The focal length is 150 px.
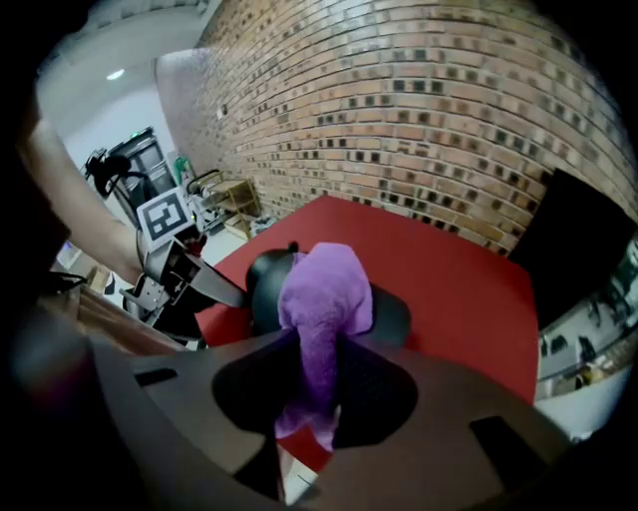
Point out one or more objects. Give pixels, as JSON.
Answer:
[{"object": "purple cloth", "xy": [322, 294]}]

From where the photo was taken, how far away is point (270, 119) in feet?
2.548

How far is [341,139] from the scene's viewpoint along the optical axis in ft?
2.044

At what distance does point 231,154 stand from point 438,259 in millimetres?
1974

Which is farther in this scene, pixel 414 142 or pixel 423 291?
pixel 414 142

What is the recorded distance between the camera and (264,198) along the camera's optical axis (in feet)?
4.820

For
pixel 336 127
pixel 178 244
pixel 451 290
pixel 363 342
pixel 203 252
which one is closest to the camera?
pixel 363 342

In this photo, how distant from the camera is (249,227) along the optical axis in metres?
1.659

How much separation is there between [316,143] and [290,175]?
353mm

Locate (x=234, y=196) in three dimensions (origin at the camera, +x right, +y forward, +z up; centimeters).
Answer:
(-86.8, 139.4, 59.4)

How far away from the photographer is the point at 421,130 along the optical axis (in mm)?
394

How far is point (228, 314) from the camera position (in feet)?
0.903

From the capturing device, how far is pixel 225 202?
1.606m

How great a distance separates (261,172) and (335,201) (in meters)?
1.017

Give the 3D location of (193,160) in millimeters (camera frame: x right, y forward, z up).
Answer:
(-2891, 2560, 2166)

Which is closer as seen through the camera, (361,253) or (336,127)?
(361,253)

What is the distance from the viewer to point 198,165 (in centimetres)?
248.2

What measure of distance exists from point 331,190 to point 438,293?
793 mm
